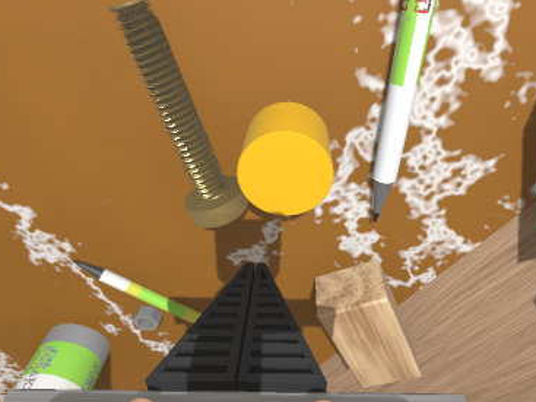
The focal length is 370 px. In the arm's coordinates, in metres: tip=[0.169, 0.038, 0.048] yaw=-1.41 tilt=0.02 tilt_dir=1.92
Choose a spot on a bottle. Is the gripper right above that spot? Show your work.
Bottle: pixel (50, 367)
Going straight down, the gripper lands at: (267, 188)
Offset right in the image ~ -0.148 m
Offset up in the image ~ -0.144 m
Image right, in the arm's axes = (cos(yaw), sin(yaw)) = (cos(-1.41), sin(-1.41)) = (0.160, -0.987)
Image up, in the arm's axes = (-sin(yaw), cos(yaw)) = (0.987, 0.160)
Move = offset right * image right + offset up * image up = -0.148 * (0.160, -0.987) + (-0.144) * (0.987, 0.160) = (-0.166, 0.123) m
Goal = tip + move = (0.169, 0.038) + (-0.166, 0.123) = (0.003, 0.161) m
Distance to move = sqrt((-0.166)**2 + 0.123**2) = 0.207 m
Lined up (within 0.02 m)? 0.207 >= 0.02, so no
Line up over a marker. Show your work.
Marker: pixel (409, 54)
Going straight down, the gripper lands at: (267, 188)
Offset right in the image ~ 0.057 m
Offset up in the image ~ 0.051 m
Image right, in the arm's axes = (cos(yaw), sin(yaw)) = (cos(-1.41), sin(-1.41)) = (0.160, -0.987)
Image up, in the arm's axes = (-sin(yaw), cos(yaw)) = (0.987, 0.160)
Move = offset right * image right + offset up * image up = 0.057 * (0.160, -0.987) + 0.051 * (0.987, 0.160) = (0.059, -0.048) m
Goal = tip + move = (0.169, 0.038) + (0.059, -0.048) = (0.228, -0.010) m
Distance to move = sqrt(0.059**2 + (-0.048)**2) = 0.076 m
Already lined up (within 0.02 m)? 0.076 >= 0.02, so no
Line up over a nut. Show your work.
Nut: pixel (146, 322)
Going straight down, the gripper lands at: (267, 188)
Offset right in the image ~ -0.092 m
Offset up in the image ~ -0.134 m
Image right, in the arm's axes = (cos(yaw), sin(yaw)) = (cos(-1.41), sin(-1.41)) = (0.160, -0.987)
Image up, in the arm's axes = (-sin(yaw), cos(yaw)) = (0.987, 0.160)
Move = offset right * image right + offset up * image up = -0.092 * (0.160, -0.987) + (-0.134) * (0.987, 0.160) = (-0.147, 0.069) m
Goal = tip + move = (0.169, 0.038) + (-0.147, 0.069) = (0.022, 0.107) m
Distance to move = sqrt((-0.147)**2 + 0.069**2) = 0.162 m
Already lined up (within 0.02 m)? 0.162 >= 0.02, so no
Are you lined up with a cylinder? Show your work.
Cylinder: pixel (285, 160)
Going straight down, the gripper lands at: (267, 188)
Offset right in the image ~ 0.008 m
Offset up in the image ~ 0.014 m
Image right, in the arm's axes = (cos(yaw), sin(yaw)) = (cos(-1.41), sin(-1.41)) = (0.160, -0.987)
Image up, in the arm's axes = (-sin(yaw), cos(yaw)) = (0.987, 0.160)
Move = offset right * image right + offset up * image up = 0.008 * (0.160, -0.987) + 0.014 * (0.987, 0.160) = (0.015, -0.006) m
Goal = tip + move = (0.169, 0.038) + (0.015, -0.006) = (0.184, 0.032) m
Distance to move = sqrt(0.015**2 + (-0.006)**2) = 0.016 m
Lined up (within 0.02 m)? 0.016 < 0.02, so yes
